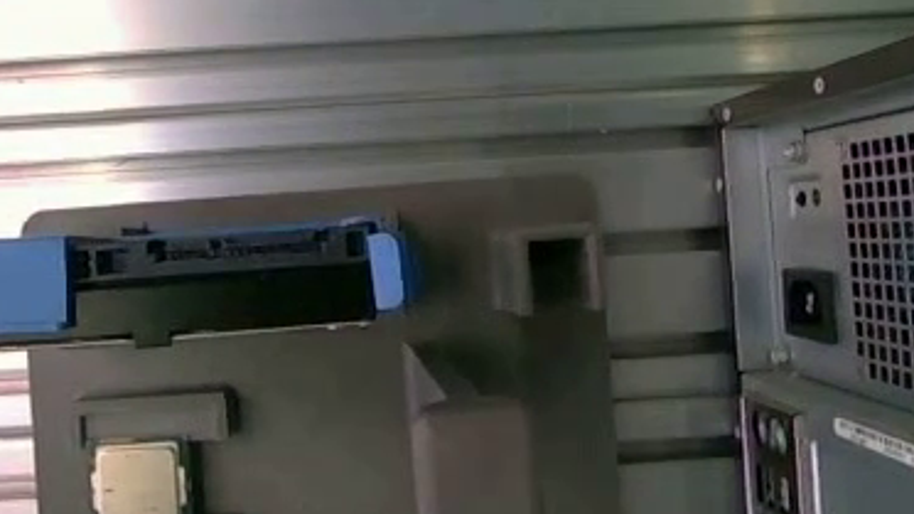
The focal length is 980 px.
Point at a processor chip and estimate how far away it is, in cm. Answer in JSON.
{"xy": [136, 478], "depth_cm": 34.7}
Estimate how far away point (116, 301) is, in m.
0.216
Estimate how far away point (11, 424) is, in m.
0.367
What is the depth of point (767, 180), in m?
0.355
